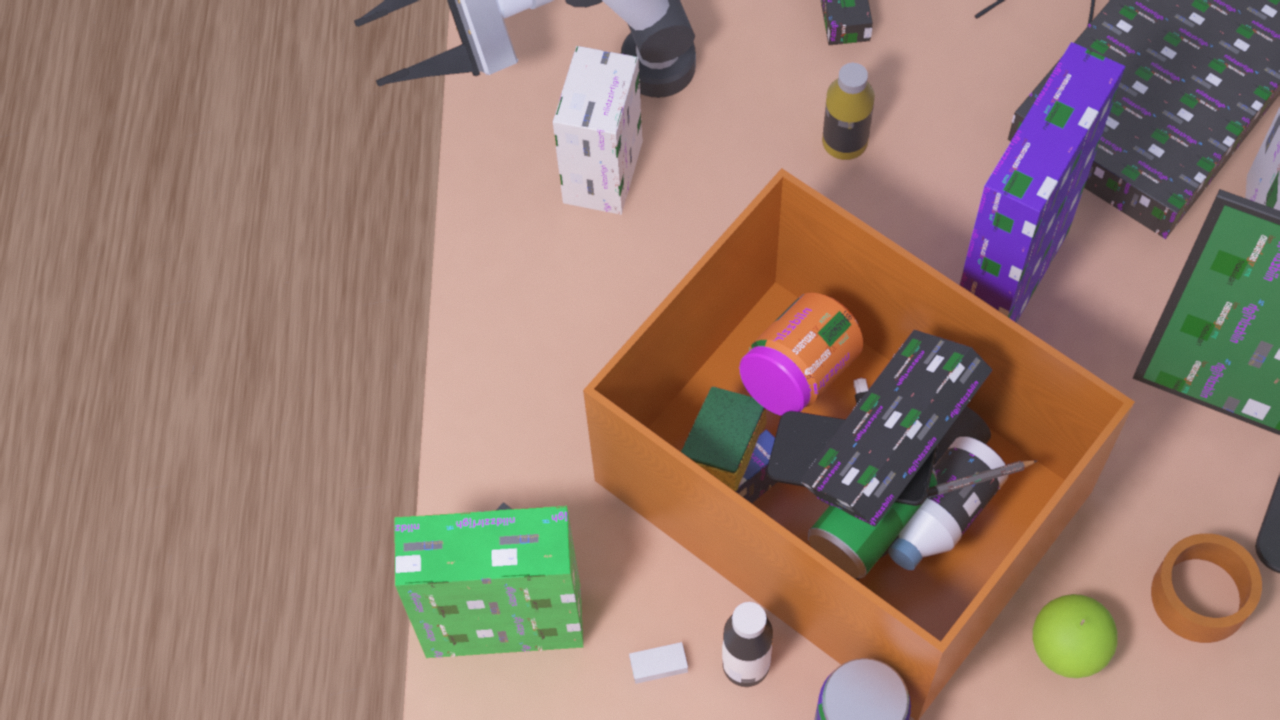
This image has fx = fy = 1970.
Q1. Determine whether the bottle located at [747, 645] is positioned at a distance of less than 80 centimeters from the camera.
A1. No.

Q2. distance camera the point at [911, 678]
Answer in a sentence.
A2. It's 180 centimeters away.

Q3. Give me the depth of the point at [853, 262]. Tell me briefly.
A3. Somewhere near 193 centimeters.

Q4. Who's closer to the camera, the point at [401, 615] or the jar located at [801, 353]? Tell me briefly.
A4. Looks like the jar located at [801, 353].

Q5. Looking at this photo, what's the depth of the pencil located at [978, 478]? Tell me briefly.
A5. Around 185 centimeters.

Q6. I want to know how far the point at [342, 94] is from the camera. Answer in a sentence.
A6. The depth is 312 centimeters.

Q7. Give the depth of the box located at [598, 129] relative to the camera. Tell me briefly.
A7. Looks like 199 centimeters.

Q8. Relative to the camera, is the point at [953, 638] nearer than the point at [397, 618]?
A8. Yes.

